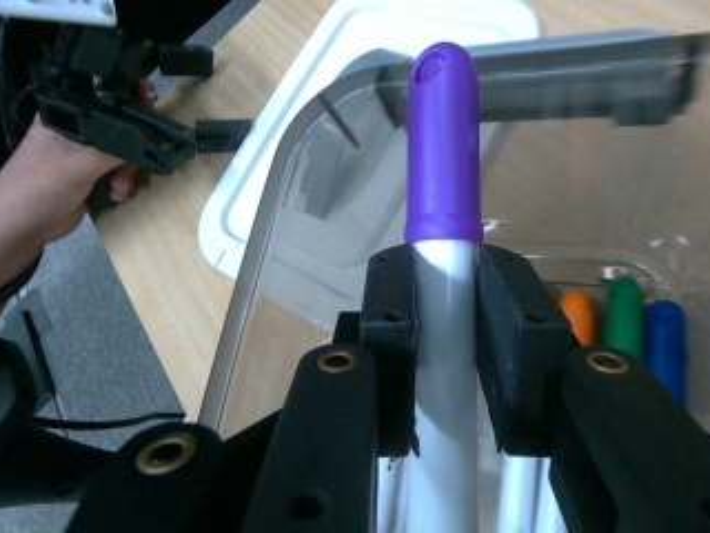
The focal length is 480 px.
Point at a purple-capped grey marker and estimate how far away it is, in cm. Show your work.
Location: (442, 156)
Endpoints: (409, 142), (478, 142)
Size in the image = 478 - 409 = 69 px
Physical size ≈ 1.6 cm
Distance = focal length × physical size / size in the image = 480 × 1.6 / 69 = 11.1 cm
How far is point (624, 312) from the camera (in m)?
0.21
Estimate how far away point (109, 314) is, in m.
1.25
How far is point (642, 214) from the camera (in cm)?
24.6
